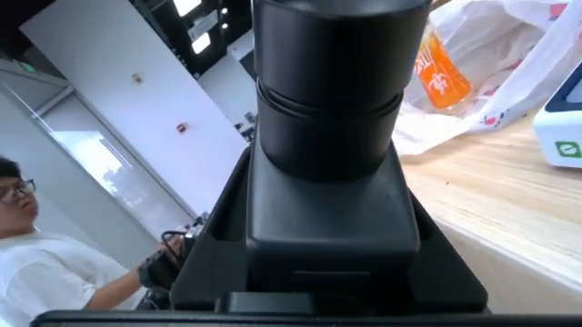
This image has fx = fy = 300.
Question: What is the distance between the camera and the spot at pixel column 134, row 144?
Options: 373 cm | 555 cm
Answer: 373 cm

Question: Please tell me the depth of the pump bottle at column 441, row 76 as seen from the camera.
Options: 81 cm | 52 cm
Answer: 52 cm

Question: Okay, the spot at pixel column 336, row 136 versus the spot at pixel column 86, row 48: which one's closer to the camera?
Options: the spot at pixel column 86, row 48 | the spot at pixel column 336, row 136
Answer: the spot at pixel column 336, row 136

